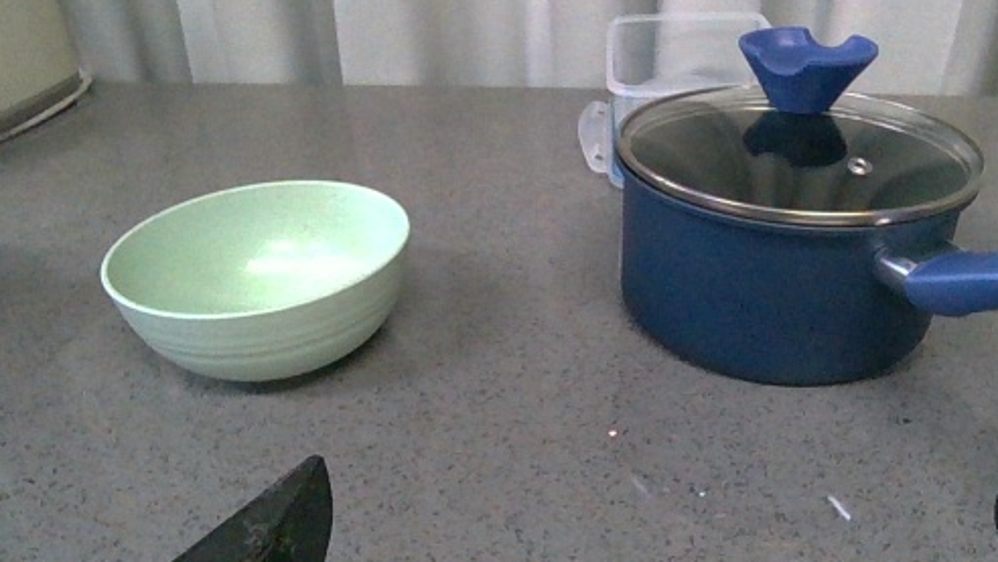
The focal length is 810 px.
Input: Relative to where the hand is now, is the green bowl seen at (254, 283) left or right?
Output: Confirmed: left.
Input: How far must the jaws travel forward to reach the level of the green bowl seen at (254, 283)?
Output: Something like 29.3 centimeters.
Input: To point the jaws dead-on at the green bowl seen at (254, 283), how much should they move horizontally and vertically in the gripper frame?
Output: You'd move 18.1 centimeters left and 13.5 centimeters down.
